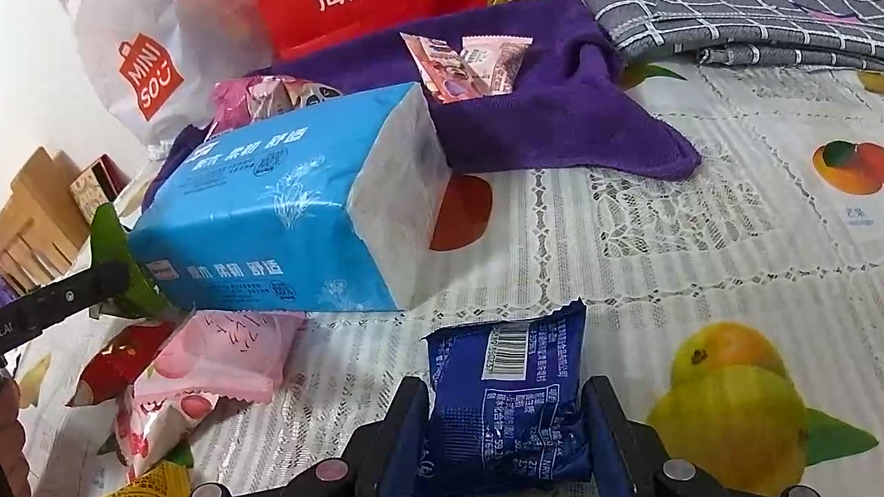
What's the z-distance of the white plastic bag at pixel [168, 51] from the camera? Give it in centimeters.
30.7 centimeters

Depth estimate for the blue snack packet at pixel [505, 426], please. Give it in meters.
0.104 meters

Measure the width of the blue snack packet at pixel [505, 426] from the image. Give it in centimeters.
3.7 centimeters

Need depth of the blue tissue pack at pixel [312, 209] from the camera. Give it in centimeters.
12.9 centimeters

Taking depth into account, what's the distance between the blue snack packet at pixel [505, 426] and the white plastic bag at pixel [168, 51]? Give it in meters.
0.501 meters

